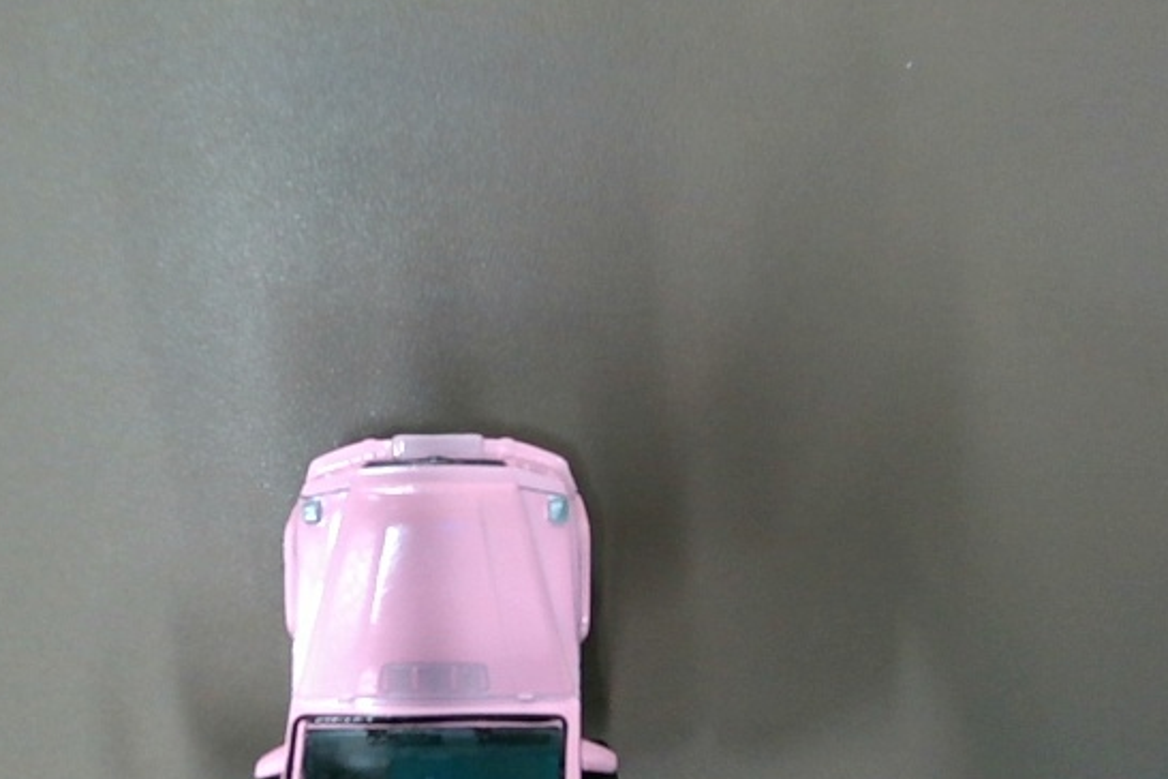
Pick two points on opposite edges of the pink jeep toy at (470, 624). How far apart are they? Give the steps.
Real span ≈ 4.8 cm
Edges: (289, 629), (586, 622)
Span in the image = √((586 − 289)² + (629 − 622)²) = 297 px
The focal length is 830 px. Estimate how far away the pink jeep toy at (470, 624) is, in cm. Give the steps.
Depth = focal length × real span / span in the image = 830 × 4.8 / 297 = 13.4 cm
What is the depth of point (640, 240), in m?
0.157
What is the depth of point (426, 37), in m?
0.153
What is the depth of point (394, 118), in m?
0.155
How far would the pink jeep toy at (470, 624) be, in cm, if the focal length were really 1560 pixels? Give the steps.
Depth = focal length × real span / span in the image = 1560 × 4.8 / 297 = 25.2 cm
